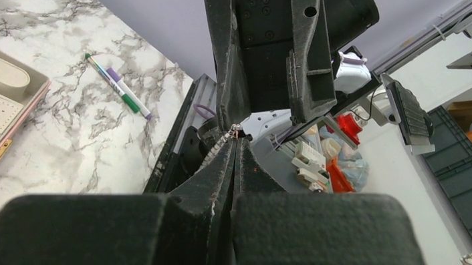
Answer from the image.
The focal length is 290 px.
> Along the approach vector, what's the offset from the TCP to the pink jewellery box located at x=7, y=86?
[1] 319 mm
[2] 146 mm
2
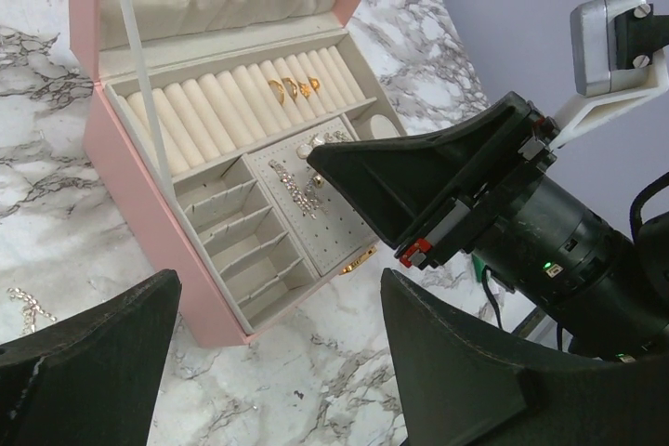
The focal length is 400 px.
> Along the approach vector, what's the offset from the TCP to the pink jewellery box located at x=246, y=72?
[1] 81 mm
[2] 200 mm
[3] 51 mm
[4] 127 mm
2
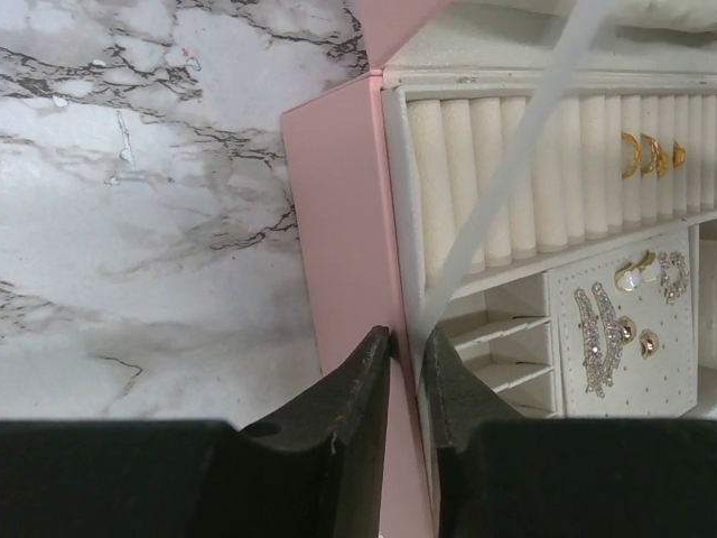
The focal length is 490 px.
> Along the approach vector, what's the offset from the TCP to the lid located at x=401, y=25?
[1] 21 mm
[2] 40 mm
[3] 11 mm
2
